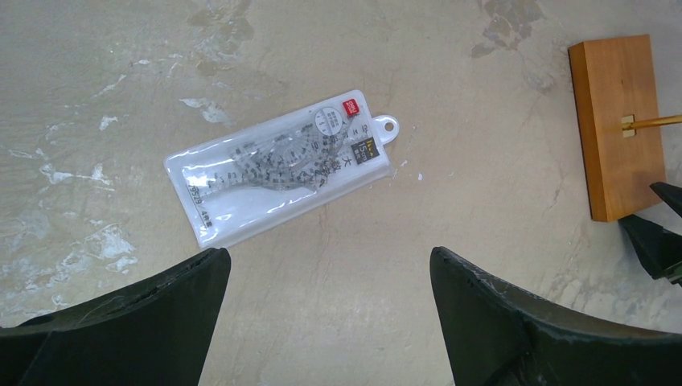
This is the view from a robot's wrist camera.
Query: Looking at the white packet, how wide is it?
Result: 0.08 m, roughly.
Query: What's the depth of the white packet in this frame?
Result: 0.29 m or so.
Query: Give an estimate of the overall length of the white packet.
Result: I'd guess 0.19 m.
